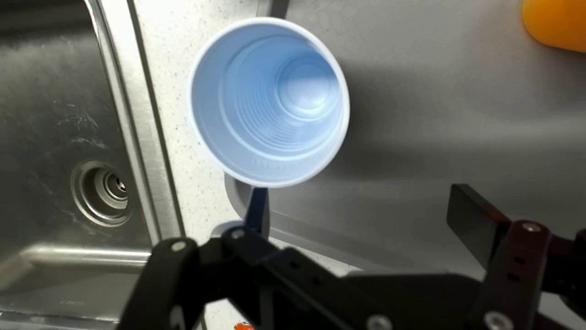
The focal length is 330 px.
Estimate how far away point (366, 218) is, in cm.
32.0
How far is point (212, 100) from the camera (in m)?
0.208
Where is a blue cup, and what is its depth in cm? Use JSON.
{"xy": [269, 101], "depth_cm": 28.0}
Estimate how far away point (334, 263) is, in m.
0.345
